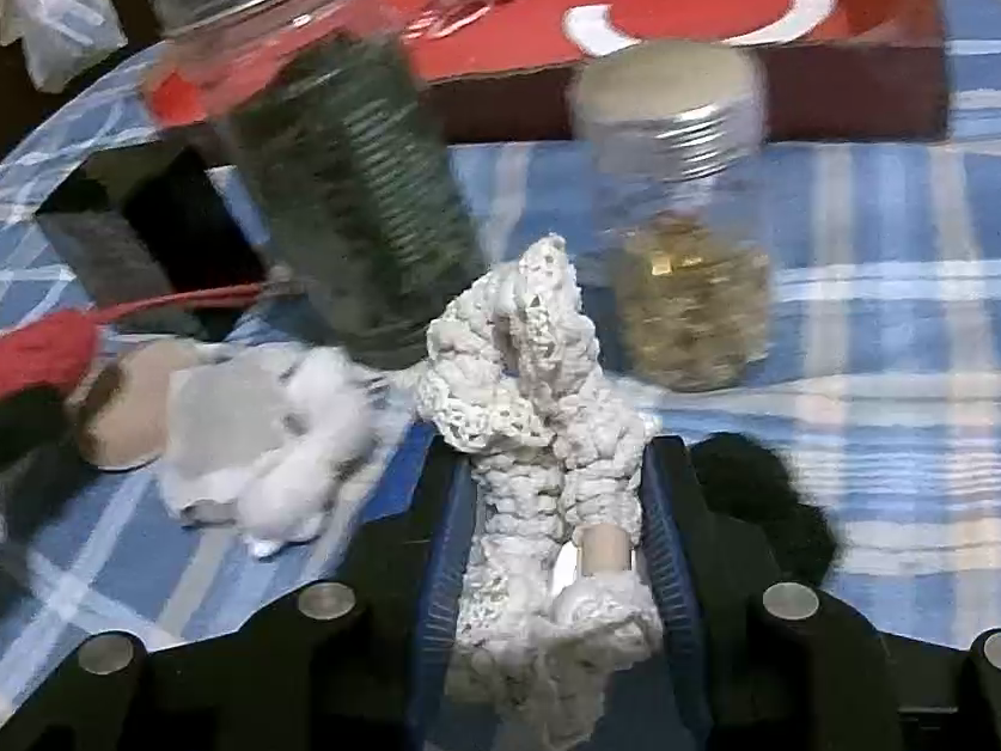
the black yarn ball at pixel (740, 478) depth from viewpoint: 0.13 metres
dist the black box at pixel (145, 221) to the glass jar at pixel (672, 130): 0.17 metres
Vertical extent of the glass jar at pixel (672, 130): 0.08 metres
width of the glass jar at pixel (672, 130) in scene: 0.04 metres
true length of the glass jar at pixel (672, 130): 0.08 metres
